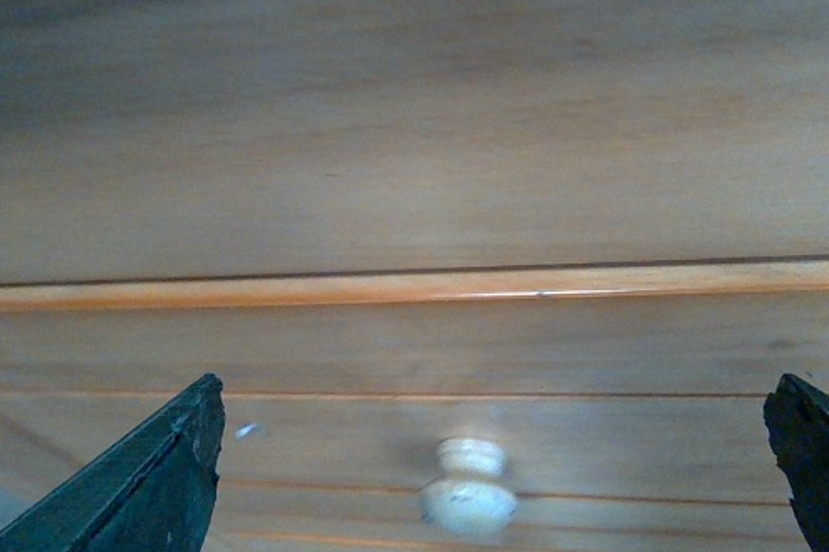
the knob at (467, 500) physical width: 2 cm
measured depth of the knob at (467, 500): 16 cm
